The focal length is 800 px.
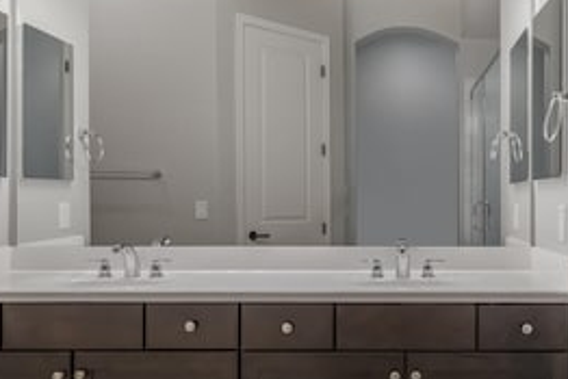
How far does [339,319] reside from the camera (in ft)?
8.06

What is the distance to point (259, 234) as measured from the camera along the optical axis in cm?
309

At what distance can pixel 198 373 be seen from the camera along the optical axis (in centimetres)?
250

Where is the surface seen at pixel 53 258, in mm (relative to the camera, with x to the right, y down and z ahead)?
(-851, 262, 3174)

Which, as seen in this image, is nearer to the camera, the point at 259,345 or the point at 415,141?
the point at 259,345

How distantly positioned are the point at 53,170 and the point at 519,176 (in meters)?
1.75

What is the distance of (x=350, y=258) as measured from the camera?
10.0 feet

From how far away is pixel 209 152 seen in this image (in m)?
3.13

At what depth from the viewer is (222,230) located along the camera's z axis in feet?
10.2

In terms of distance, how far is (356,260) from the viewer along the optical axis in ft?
10.0

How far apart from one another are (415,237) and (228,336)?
0.88 m

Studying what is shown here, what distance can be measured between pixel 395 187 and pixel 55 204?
1282mm

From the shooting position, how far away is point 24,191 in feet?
10.4

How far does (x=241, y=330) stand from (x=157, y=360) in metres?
0.27

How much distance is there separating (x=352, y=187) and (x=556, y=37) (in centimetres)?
94

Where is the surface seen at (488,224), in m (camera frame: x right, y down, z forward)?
(0.78, 0.13, 2.97)

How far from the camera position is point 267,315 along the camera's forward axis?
2486 mm

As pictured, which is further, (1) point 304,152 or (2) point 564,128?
(1) point 304,152

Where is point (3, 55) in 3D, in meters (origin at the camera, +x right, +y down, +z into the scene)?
(-1.02, -0.49, 3.15)

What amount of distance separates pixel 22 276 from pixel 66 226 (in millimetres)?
237

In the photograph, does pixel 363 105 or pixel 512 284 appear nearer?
pixel 512 284
